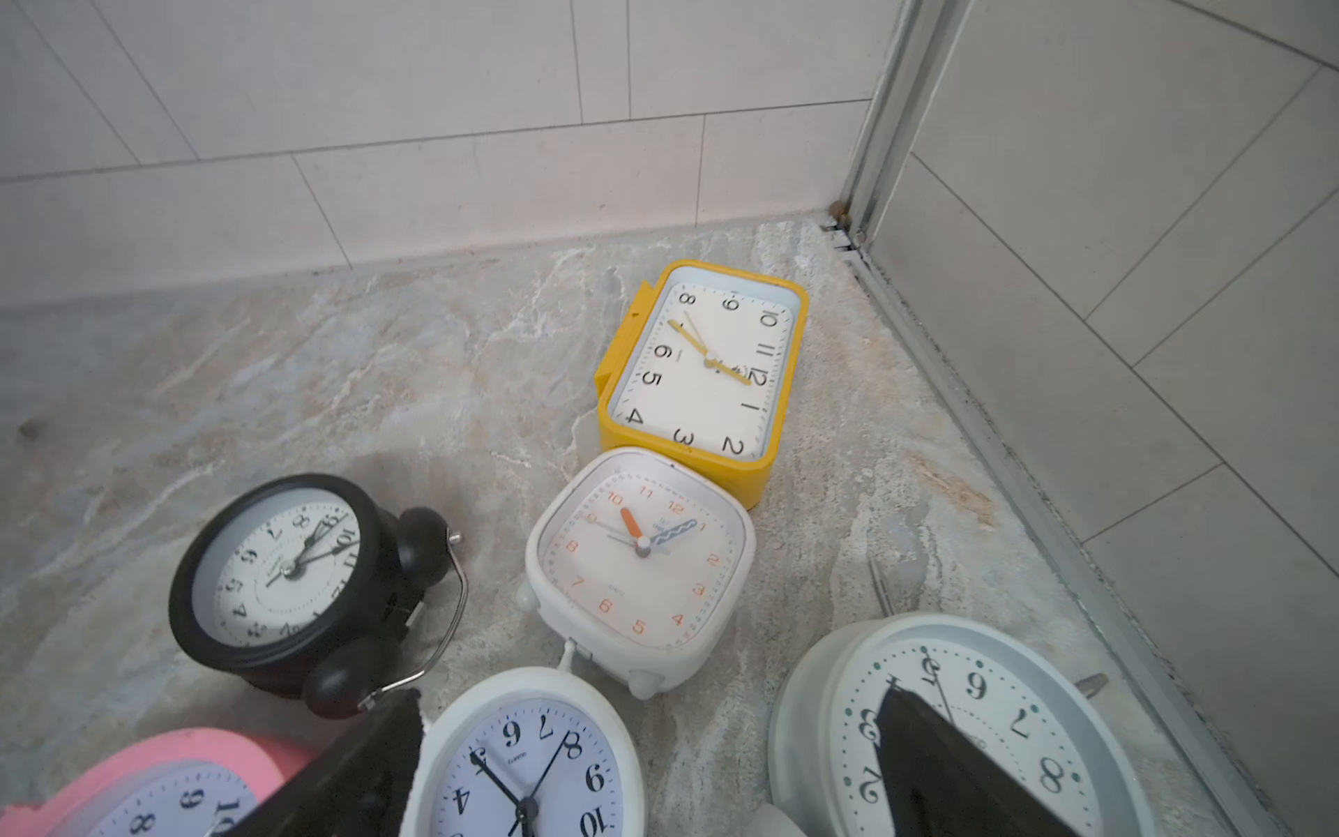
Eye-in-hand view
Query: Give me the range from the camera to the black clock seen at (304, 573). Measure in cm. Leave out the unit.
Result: 19.9
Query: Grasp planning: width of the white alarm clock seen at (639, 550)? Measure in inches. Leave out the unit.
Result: 3.6
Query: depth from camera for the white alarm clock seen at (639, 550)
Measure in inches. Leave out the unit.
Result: 8.4
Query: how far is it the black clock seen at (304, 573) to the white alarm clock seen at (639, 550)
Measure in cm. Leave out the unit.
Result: 14.3
